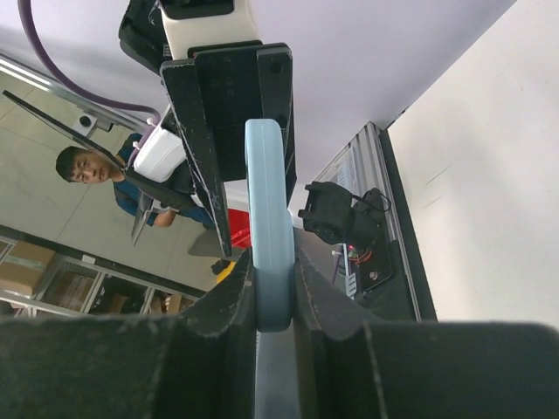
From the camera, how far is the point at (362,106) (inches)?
30.1 inches
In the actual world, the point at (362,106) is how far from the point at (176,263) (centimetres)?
218.8 centimetres
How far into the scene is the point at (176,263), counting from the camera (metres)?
2.620 metres
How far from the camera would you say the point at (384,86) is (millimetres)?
726 millimetres
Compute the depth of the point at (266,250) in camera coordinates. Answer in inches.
4.5 inches
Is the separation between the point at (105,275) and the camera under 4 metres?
yes
